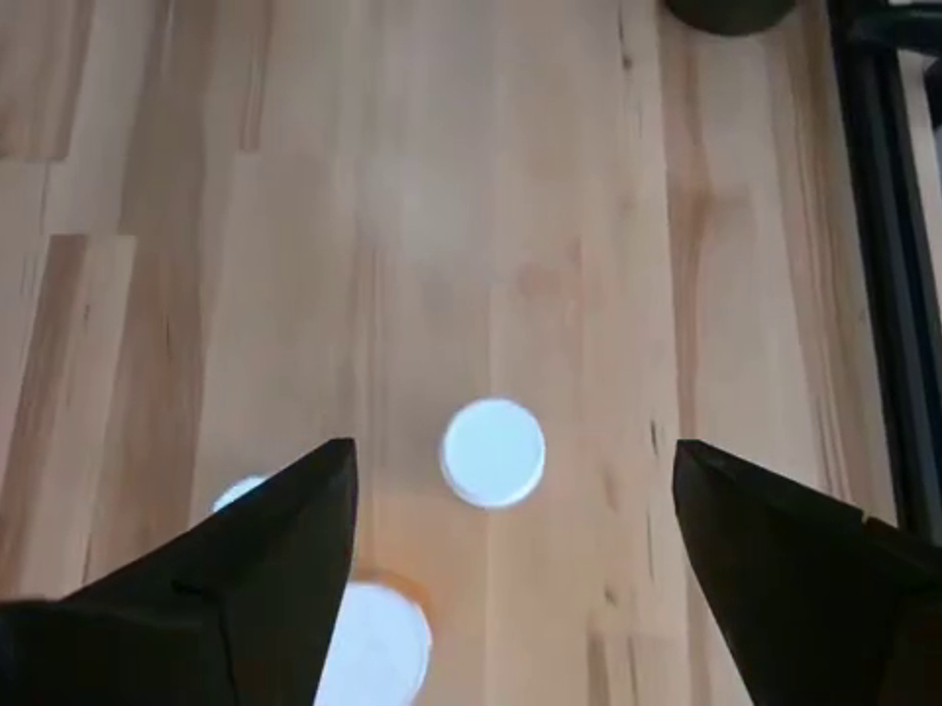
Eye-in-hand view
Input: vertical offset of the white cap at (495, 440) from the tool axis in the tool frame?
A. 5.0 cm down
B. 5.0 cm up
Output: A. 5.0 cm down
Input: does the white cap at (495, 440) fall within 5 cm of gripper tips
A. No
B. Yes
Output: A. No
